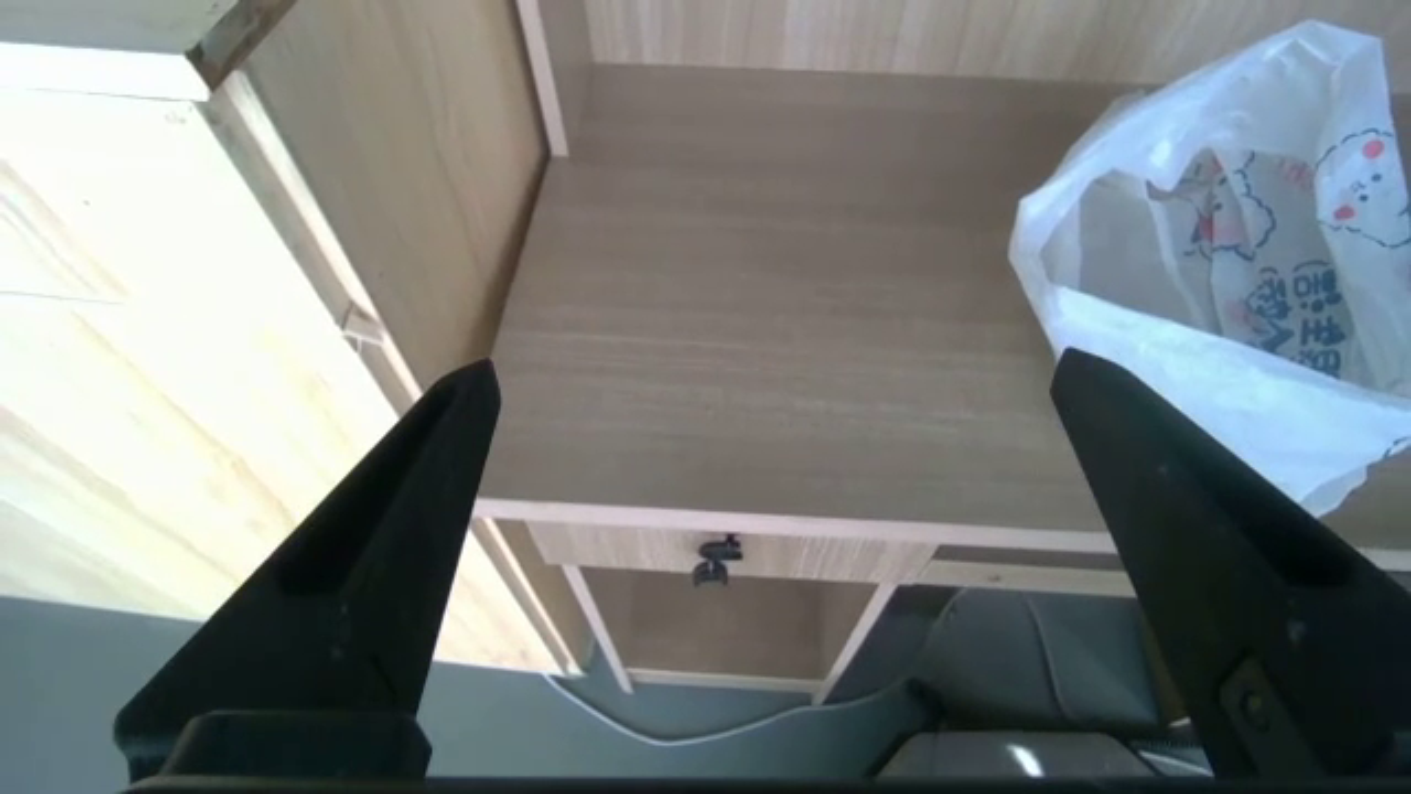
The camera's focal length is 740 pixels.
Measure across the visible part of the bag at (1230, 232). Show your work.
Real size ≈ 27.3 cm
Endpoints: (1166, 87), (1348, 496)
Apparent size = sqrt((1348 - 1166)^2 + (496 - 87)^2) = 448 px
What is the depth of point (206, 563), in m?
0.779
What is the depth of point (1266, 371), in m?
0.376
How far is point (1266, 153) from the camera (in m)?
0.537
